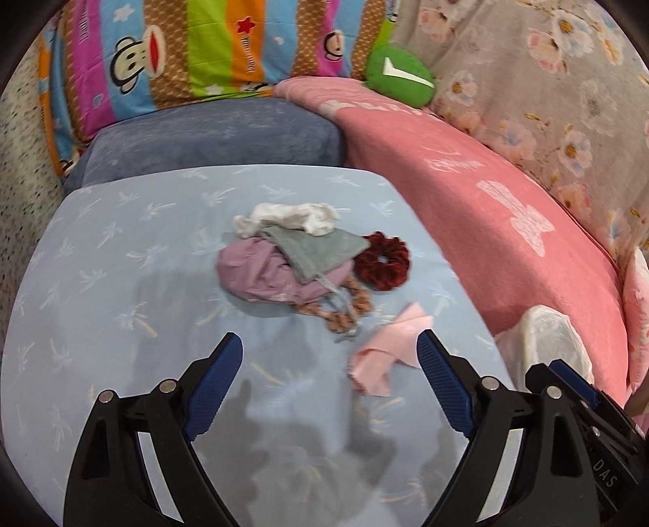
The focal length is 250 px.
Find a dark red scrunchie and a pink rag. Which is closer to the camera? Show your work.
Dark red scrunchie: at (386, 273), depth ≈ 25.9 cm
Pink rag: at (395, 343), depth ≈ 21.7 cm
Compare the depths: 21.7 < 25.9
Closer: pink rag
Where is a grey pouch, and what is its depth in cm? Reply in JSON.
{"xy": [312, 257], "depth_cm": 23.3}
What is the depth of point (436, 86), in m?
0.891
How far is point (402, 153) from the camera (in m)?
0.504
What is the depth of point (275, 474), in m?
0.137
